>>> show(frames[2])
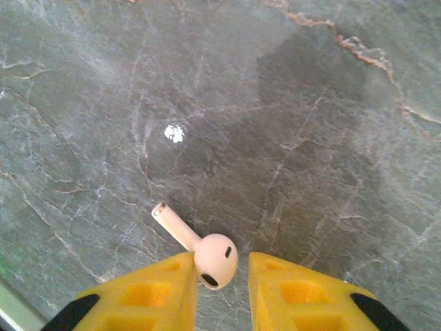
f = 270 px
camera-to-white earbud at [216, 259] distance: 84 mm
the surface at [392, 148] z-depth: 70 mm
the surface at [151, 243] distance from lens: 102 mm
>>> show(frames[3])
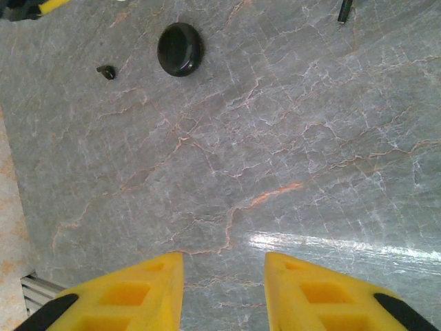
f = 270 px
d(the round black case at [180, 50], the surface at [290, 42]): 100 mm
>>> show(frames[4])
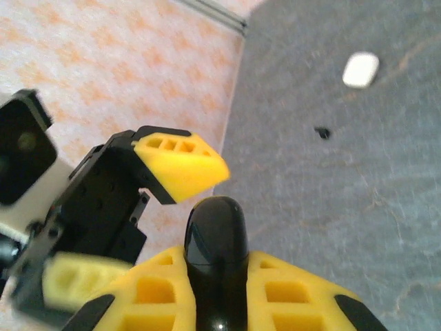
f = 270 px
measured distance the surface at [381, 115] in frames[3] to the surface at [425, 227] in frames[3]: 84 mm
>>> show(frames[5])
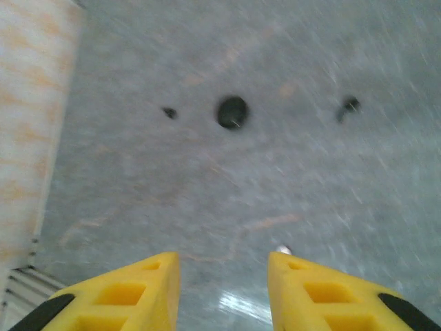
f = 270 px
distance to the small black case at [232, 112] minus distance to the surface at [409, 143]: 94 mm
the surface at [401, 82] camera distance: 300 mm
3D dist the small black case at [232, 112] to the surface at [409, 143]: 215 mm
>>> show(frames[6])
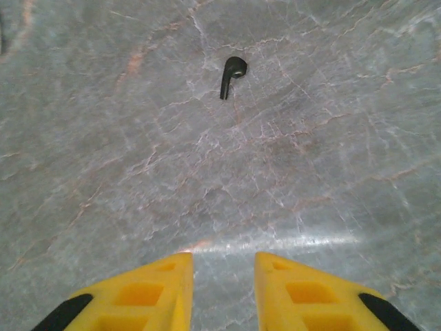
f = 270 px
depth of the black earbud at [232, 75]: 201 mm
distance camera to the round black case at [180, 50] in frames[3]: 250 mm
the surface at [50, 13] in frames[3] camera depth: 381 mm
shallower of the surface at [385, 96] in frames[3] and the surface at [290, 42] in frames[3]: the surface at [385, 96] in frames[3]
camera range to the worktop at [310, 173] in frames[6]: 208 mm
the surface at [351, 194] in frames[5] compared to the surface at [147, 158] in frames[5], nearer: the surface at [351, 194] in frames[5]
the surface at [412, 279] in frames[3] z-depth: 197 mm
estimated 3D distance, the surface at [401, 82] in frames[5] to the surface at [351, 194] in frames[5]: 136 mm
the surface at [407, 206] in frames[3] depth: 191 mm
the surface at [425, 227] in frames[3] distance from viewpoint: 187 mm
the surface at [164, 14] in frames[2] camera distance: 76 mm
